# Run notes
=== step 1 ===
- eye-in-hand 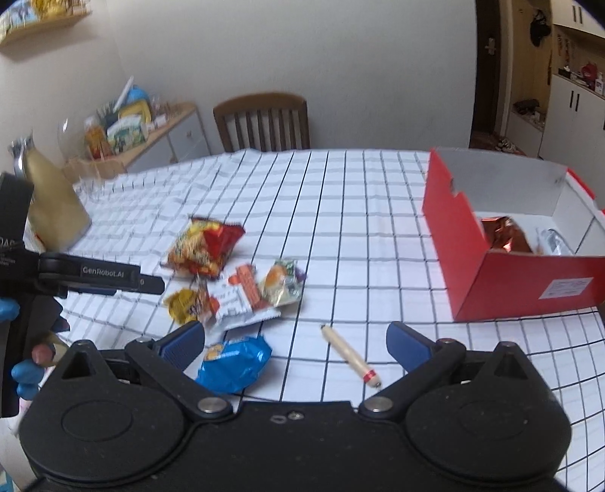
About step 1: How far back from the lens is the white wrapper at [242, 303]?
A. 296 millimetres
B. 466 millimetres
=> A
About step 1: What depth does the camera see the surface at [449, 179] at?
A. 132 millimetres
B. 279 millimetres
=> B
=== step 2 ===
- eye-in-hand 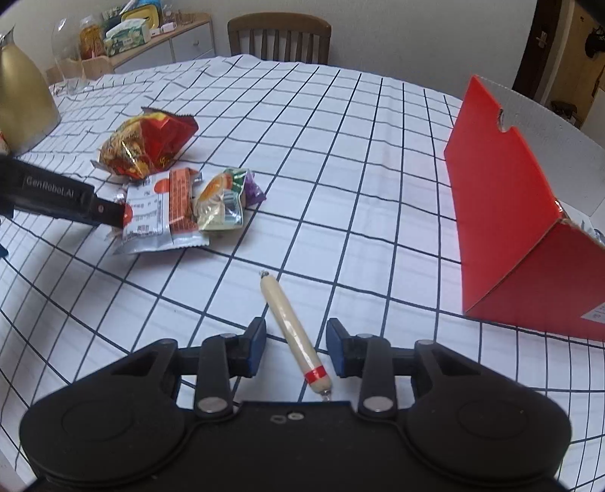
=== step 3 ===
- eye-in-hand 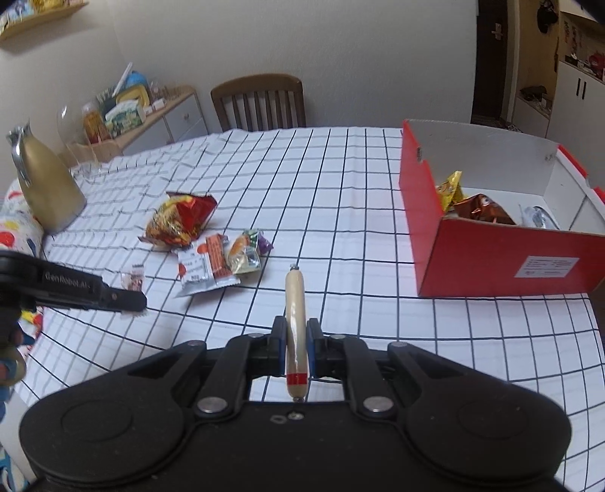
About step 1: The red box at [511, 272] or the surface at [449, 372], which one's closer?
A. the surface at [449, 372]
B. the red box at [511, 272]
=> A
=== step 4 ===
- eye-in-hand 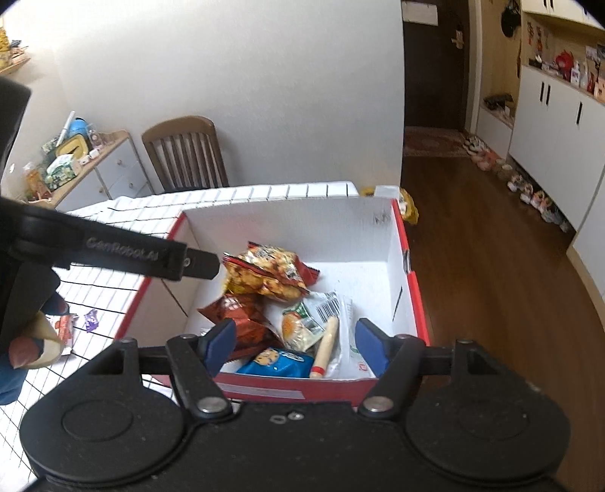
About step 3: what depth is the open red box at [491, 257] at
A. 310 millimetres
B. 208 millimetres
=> B
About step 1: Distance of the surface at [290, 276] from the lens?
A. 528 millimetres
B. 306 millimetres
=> B
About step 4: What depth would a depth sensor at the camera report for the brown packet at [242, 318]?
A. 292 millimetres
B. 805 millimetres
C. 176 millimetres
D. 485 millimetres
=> A
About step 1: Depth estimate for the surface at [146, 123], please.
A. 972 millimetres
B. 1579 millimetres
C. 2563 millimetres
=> A
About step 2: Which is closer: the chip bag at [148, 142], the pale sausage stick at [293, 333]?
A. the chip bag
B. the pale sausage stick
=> B
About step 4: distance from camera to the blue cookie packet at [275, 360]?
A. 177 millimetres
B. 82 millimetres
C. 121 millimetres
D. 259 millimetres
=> D
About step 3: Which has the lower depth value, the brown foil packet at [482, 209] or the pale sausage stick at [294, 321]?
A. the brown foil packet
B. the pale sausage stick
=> B
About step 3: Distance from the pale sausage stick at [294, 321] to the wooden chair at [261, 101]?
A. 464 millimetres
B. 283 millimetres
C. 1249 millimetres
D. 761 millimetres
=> C
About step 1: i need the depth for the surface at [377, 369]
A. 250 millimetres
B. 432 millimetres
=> A
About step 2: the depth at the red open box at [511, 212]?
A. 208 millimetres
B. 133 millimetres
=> B
